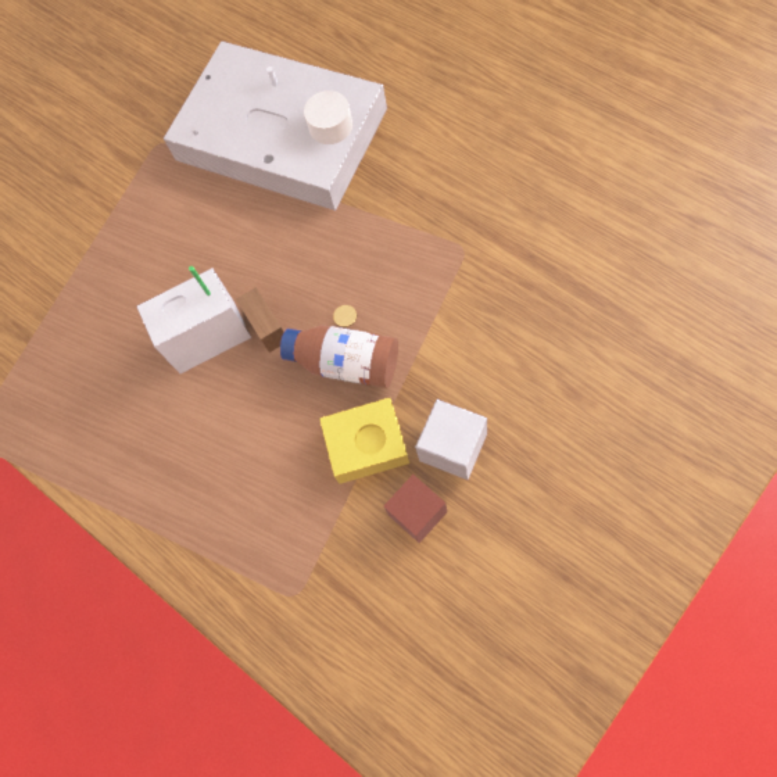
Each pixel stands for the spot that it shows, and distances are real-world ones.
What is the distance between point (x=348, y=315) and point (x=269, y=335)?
about 81 mm
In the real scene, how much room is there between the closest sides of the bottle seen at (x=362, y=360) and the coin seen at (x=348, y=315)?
about 19 mm
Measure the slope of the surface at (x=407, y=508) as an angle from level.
about 0 degrees
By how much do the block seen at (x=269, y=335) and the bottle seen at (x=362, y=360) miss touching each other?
about 6 mm
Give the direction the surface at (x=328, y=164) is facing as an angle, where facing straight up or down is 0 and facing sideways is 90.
about 0 degrees
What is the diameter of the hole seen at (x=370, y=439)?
about 28 mm
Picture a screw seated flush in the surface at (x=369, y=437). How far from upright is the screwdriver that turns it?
about 0 degrees
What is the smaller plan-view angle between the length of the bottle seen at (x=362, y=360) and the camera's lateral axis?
about 14 degrees
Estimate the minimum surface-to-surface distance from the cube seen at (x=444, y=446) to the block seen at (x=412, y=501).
about 21 mm
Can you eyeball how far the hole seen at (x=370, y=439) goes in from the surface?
about 7 mm
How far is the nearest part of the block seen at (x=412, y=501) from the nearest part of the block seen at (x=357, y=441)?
about 21 mm
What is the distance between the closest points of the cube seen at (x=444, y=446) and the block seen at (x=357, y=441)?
about 9 mm
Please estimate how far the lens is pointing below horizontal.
about 68 degrees
